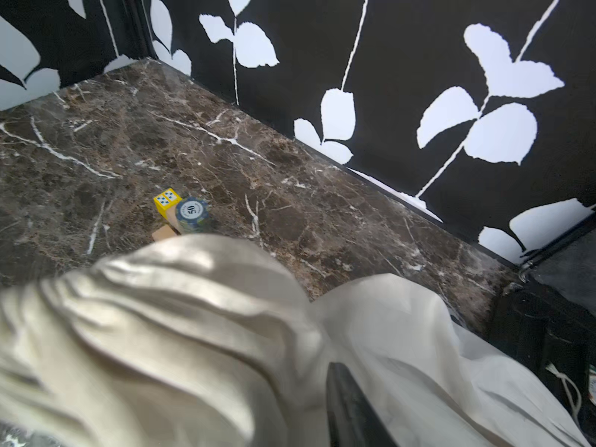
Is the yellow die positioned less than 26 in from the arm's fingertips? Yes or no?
Yes.
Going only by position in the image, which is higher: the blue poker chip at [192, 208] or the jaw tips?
The blue poker chip at [192, 208].
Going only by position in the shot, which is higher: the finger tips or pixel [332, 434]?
The finger tips.
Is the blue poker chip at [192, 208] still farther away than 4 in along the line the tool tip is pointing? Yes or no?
Yes.
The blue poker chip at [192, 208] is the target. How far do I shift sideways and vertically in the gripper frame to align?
4.2 in to the left, then 1.1 in down.
